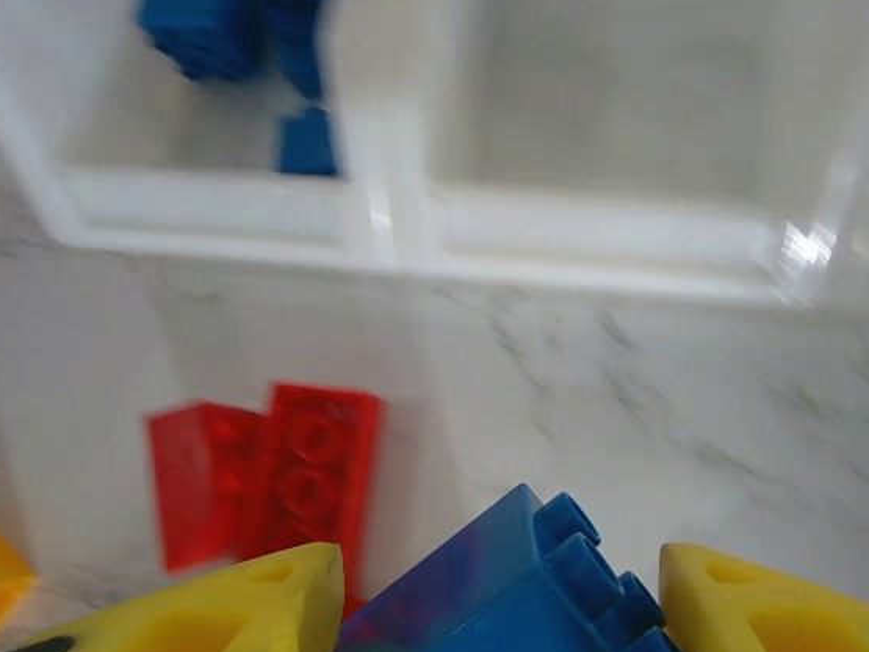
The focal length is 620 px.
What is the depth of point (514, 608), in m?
0.068
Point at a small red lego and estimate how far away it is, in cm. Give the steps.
Position in the image: (202, 441)
Opposite edges: (202, 402), (221, 556)
Span in the image = √((221 − 202)² + (556 − 402)²) = 155 px
Actual span ≈ 4.6 cm
Distance from the camera = focal length × actual span / span in the image = 620 × 4.6 / 155 = 18.4 cm
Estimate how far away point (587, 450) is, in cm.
19.6
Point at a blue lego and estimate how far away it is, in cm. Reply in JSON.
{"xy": [515, 618], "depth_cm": 6.8}
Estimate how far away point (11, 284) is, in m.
0.240
